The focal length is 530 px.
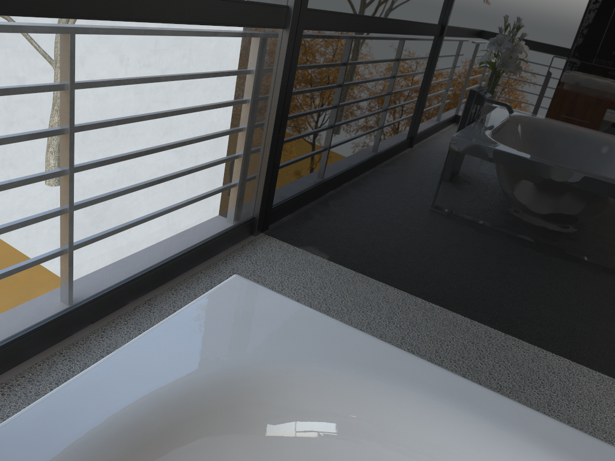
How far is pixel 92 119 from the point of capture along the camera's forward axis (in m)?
2.96

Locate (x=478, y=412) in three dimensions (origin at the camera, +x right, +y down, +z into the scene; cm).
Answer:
(33, 36, 102)

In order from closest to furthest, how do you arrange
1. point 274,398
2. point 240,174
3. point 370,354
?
point 274,398, point 370,354, point 240,174

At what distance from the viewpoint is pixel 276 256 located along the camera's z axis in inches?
99.2

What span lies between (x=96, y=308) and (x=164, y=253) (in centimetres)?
321

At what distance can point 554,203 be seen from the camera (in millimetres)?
2035

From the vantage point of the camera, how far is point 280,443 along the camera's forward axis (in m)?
1.00

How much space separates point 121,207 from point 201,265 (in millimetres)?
1161

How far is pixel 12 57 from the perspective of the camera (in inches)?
102

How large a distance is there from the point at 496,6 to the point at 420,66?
345 millimetres

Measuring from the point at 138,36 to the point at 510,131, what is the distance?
222 cm

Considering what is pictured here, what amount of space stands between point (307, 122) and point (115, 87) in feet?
4.34

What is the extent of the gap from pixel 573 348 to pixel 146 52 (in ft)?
8.96

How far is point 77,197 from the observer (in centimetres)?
297

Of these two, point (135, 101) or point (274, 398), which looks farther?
point (135, 101)

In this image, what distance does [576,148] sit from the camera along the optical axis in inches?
76.6

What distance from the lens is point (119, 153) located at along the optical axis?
10.4 feet

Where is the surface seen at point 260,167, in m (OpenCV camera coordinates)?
(-0.54, -0.66, 6.10)

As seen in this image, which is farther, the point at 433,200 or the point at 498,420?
the point at 433,200

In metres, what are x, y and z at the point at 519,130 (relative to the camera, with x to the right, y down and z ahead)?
(0.80, -0.36, 2.02)

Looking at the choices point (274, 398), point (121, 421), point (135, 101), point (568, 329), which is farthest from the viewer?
point (135, 101)

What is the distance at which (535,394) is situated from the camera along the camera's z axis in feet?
6.33
